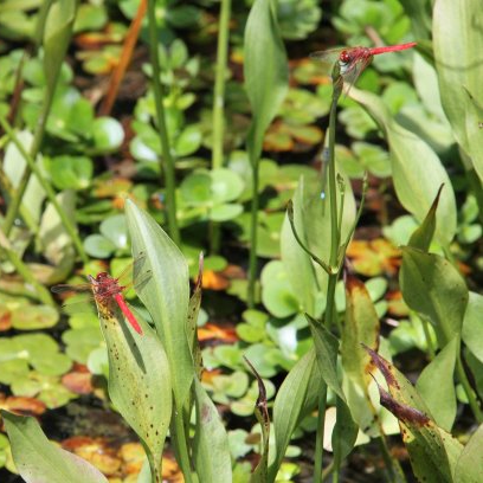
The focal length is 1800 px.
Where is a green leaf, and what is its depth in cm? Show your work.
Location: (163, 294)
Opposite edges: (130, 201), (187, 398)
Size in pixels = √((187 - 130)² + (398 - 201)²) = 205 px
Actual size ≈ 9.7 cm
Depth = focal length × actual size / size in pixels = 1800 × 9.7 / 205 = 85.2 cm
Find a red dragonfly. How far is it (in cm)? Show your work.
Location: (355, 59)
Opposite edges: (310, 56), (416, 44)
Size in pixels = √((416 - 310)² + (56 - 44)²) = 107 px
Actual size ≈ 4.8 cm
Depth = focal length × actual size / size in pixels = 1800 × 4.8 / 107 = 80.7 cm
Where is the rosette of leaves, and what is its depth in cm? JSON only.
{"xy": [21, 356], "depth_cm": 109.9}
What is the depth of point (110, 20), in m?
1.45
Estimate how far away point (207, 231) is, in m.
1.21
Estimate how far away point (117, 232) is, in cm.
117.5
